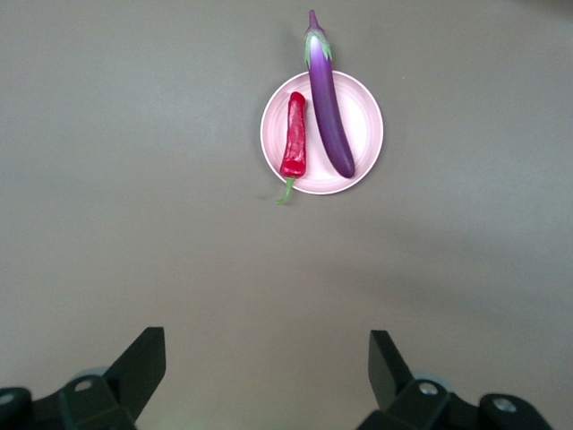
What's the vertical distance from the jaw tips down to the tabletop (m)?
approx. 0.451 meters
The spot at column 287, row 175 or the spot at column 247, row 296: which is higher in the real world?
the spot at column 287, row 175
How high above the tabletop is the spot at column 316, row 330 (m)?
approx. 0.000 meters
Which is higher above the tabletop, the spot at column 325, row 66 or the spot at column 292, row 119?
the spot at column 325, row 66
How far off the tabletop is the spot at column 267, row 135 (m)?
approx. 0.017 meters
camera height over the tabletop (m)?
approx. 0.603 meters
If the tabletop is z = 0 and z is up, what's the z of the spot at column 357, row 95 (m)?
approx. 0.019 meters
